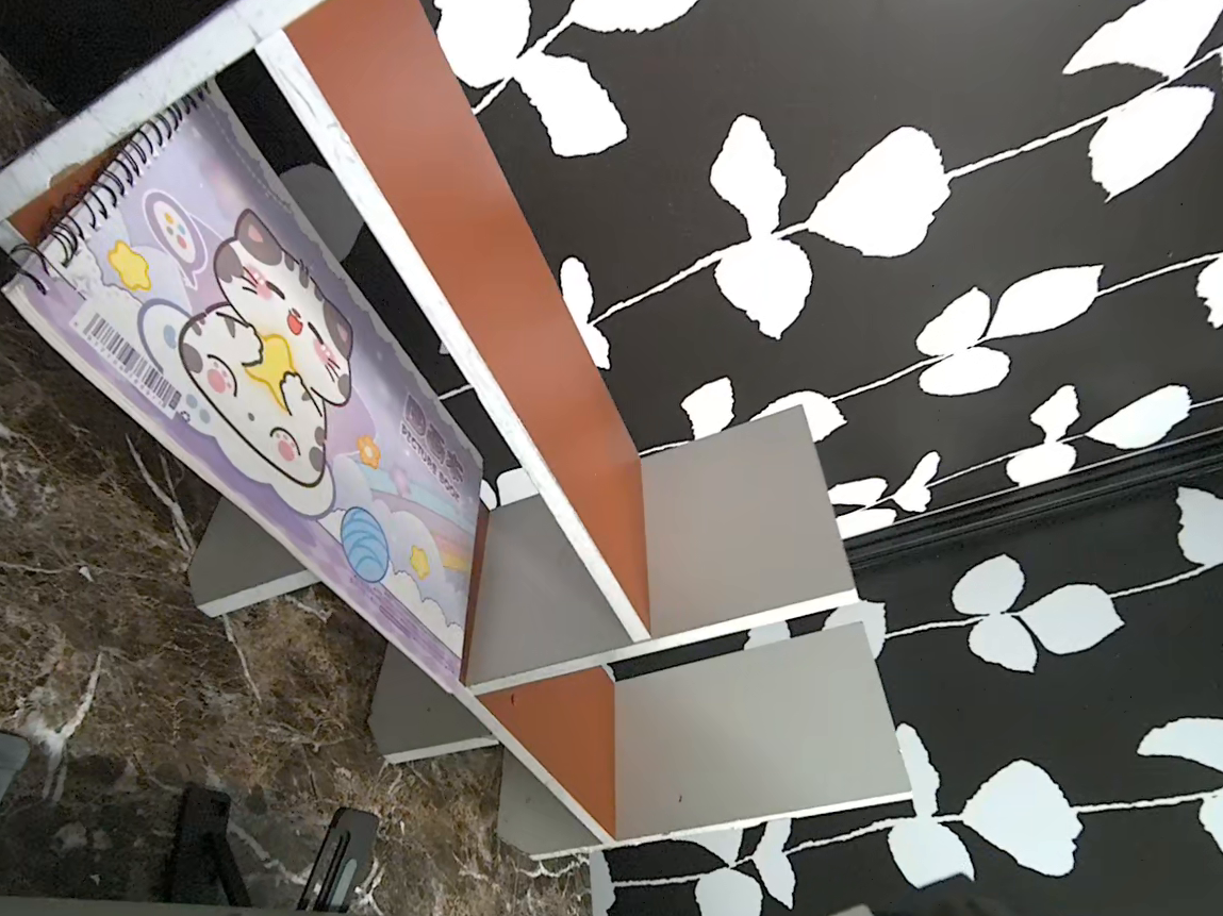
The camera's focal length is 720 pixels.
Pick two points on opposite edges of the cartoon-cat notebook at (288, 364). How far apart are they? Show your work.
True span: about 27.5 cm
Edges: (93, 180), (474, 539)
Apparent span = sqrt((474 - 93)^2 + (539 - 180)^2) = 523 px
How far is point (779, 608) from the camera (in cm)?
38.3
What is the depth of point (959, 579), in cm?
87.6
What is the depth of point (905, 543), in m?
0.913
